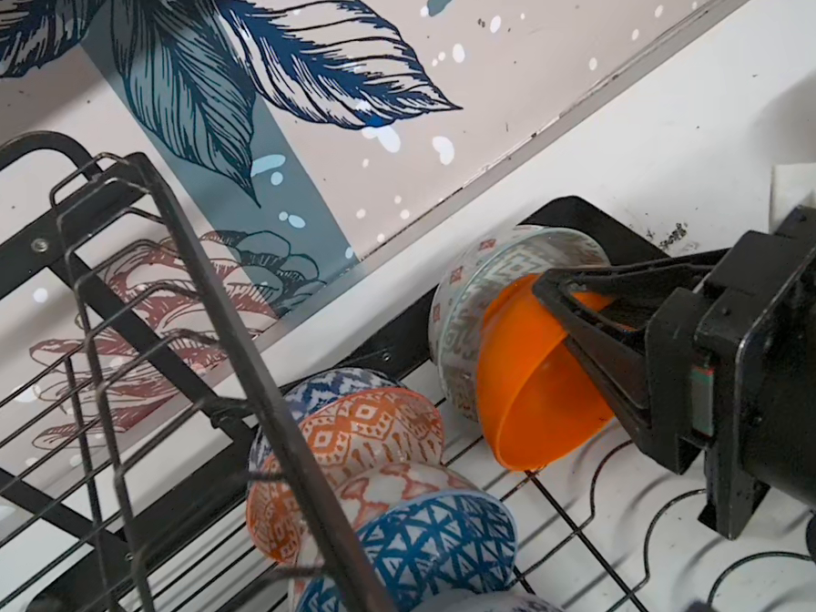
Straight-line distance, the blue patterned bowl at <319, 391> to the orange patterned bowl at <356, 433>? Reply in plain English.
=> The estimated distance from the orange patterned bowl at <356, 433> to the blue patterned bowl at <319, 391> is 3 centimetres.
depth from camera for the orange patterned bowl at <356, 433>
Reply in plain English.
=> The distance between the lens and the orange patterned bowl at <356, 433> is 30 centimetres.
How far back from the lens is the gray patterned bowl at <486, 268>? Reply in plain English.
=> The gray patterned bowl at <486, 268> lies at roughly 33 centimetres from the camera.
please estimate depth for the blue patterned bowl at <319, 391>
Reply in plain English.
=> The blue patterned bowl at <319, 391> is at a depth of 31 centimetres.
